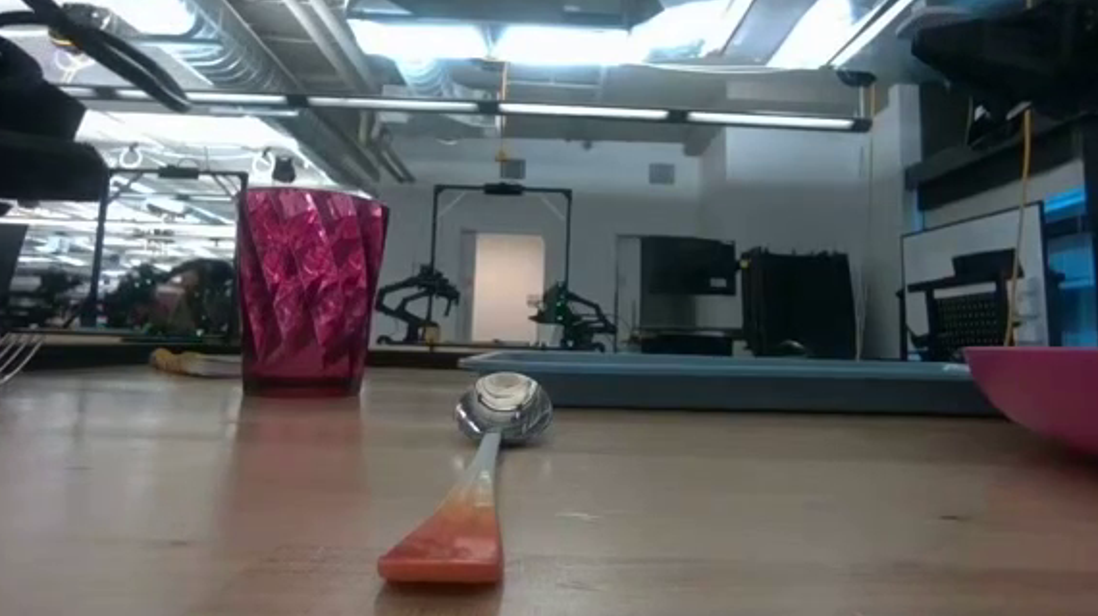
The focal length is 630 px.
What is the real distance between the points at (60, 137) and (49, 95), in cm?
8.6
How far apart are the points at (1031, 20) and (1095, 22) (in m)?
0.032
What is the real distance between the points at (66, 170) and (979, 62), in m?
0.468
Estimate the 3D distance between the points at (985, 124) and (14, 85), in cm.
58.6
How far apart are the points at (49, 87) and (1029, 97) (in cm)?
55.6
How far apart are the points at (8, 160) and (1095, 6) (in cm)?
51.1
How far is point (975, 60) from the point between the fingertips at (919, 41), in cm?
3.5
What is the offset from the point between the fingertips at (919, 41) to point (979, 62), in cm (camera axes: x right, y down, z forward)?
2.6, 2.0, -1.8
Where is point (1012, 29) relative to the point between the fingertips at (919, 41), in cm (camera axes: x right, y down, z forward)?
4.3, 0.2, -2.3
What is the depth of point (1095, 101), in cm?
37.8
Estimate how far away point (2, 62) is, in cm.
25.7
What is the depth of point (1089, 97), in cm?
37.5
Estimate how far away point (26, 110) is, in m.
0.268
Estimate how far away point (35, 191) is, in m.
0.208
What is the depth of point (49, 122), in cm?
27.9
